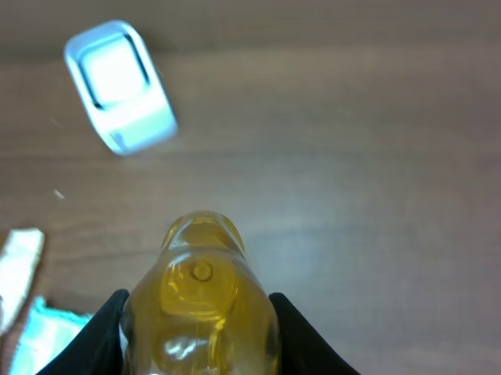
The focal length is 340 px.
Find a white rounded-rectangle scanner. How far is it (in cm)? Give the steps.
Pixel: (106, 57)
Edge pixels: (94, 28), (144, 148)
Size in pixels = sqrt((144 - 94)^2 + (148 - 28)^2) = 130 px
Actual size: about 15.1 cm
Distance = focal length * actual size / size in pixels = 340 * 15.1 / 130 = 39.5 cm
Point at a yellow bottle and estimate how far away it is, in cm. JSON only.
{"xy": [199, 321], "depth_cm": 7.1}
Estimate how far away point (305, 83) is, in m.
0.43
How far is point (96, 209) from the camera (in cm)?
41.4
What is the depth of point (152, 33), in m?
0.46
